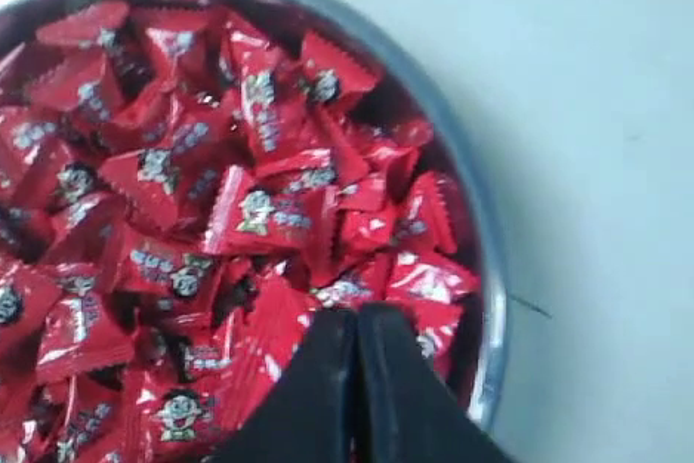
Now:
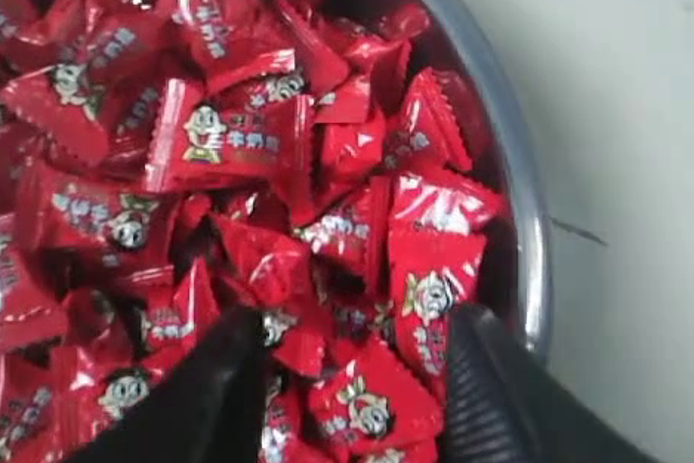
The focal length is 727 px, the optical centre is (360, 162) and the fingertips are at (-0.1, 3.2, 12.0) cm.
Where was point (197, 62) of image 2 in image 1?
[250, 152]
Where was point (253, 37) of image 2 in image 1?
[299, 138]
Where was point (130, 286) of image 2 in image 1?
[177, 326]
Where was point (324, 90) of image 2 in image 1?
[348, 183]
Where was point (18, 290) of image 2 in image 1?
[98, 324]
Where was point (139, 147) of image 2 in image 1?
[194, 215]
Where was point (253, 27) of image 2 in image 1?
[300, 130]
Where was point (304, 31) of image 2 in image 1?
[337, 136]
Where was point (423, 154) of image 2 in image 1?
[419, 238]
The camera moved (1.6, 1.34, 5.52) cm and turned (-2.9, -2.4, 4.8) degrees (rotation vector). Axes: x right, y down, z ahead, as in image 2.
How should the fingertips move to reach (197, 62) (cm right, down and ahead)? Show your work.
Same point in image 1: (250, 152)
Lens distortion: small
With the camera's turn undone = (250, 152) rotated by (2.9, 2.4, -4.8) degrees = (279, 123)
Parallax in x = 279 - 197 = 82 px
Pixels from centre = 279 - 360 = -81 px
Depth = (focal length * move right - pixels from centre * move ahead) / parallax = (727 * 1.6 - (-81) * 5.52) / 82 = (1163.2 - (-447.12)) / 82 = 1610.32 / 82 = 19.6 cm
Right of the camera = (x - centre x) * depth / focal length = (197 - 360) * 19.6 / 727 = -4.4 cm
Down from the camera = (y - centre y) * depth / focal length = (62 - 162) * 19.6 / 727 = -2.7 cm
Offset = (right, down, depth) - fingertips = (-4.4, -2.7, 19.6) - (-0.1, 3.2, 12.0) = (-4.3, -5.9, 7.6) cm
Between the fingers? no
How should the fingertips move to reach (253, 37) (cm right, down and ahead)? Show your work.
Same point in image 1: (299, 138)
Lens distortion: small
With the camera's turn undone = (299, 138) rotated by (2.9, 2.4, -4.8) degrees = (326, 105)
Parallax in x = 326 - 253 = 73 px
Pixels from centre = 326 - 360 = -34 px
Depth = (focal length * move right - pixels from centre * move ahead) / parallax = (727 * 1.6 - (-34) * 5.52) / 73 = (1163.2 - (-187.68)) / 73 = 1350.88 / 73 = 18.5 cm
Right of the camera = (x - centre x) * depth / focal length = (253 - 360) * 18.5 / 727 = -2.7 cm
Down from the camera = (y - centre y) * depth / focal length = (37 - 162) * 18.5 / 727 = -3.2 cm
Offset = (right, down, depth) - fingertips = (-2.7, -3.2, 18.5) - (-0.1, 3.2, 12.0) = (-2.6, -6.4, 6.5) cm
Between the fingers? no
